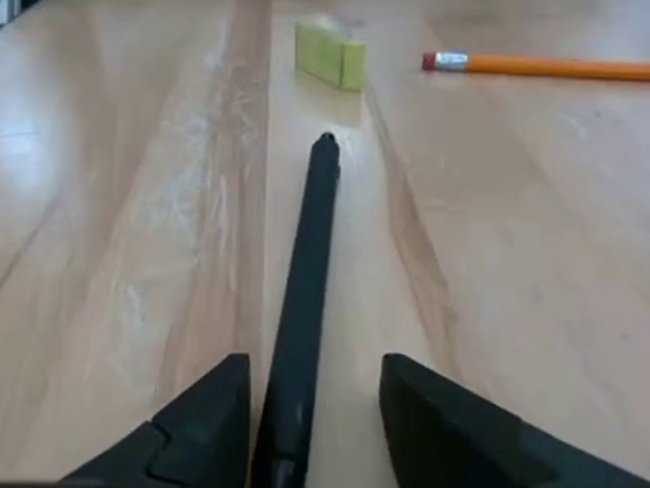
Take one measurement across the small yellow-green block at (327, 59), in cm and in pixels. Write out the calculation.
True size ≈ 2.1 cm
Edges: (320, 76), (338, 34)
Size in pixels = √((338 − 320)² + (76 − 34)²) = 46 px
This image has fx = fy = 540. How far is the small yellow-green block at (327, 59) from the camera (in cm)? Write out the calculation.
Depth = focal length × true size / size in pixels = 540 × 2.1 / 46 = 24.7 cm
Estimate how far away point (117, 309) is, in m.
0.127
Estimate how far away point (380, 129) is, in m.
0.211
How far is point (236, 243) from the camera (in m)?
0.146
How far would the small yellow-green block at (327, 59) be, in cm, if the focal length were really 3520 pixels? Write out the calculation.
Depth = focal length × true size / size in pixels = 3520 × 2.1 / 46 = 160.7 cm
